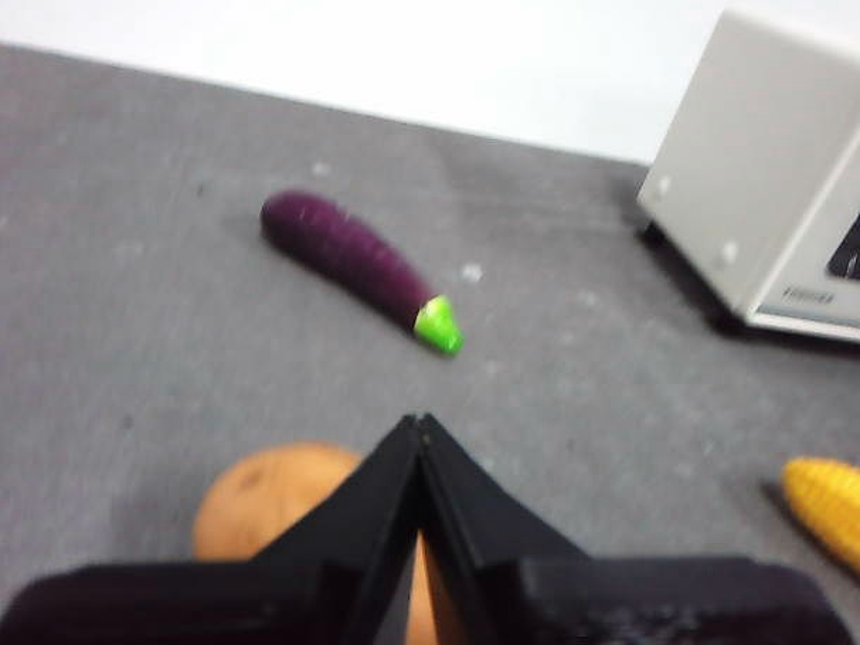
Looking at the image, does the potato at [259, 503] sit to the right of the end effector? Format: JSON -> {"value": false}
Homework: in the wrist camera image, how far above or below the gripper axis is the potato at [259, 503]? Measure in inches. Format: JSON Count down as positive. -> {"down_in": 2.4}
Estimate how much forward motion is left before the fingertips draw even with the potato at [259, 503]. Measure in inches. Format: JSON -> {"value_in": 2.6}
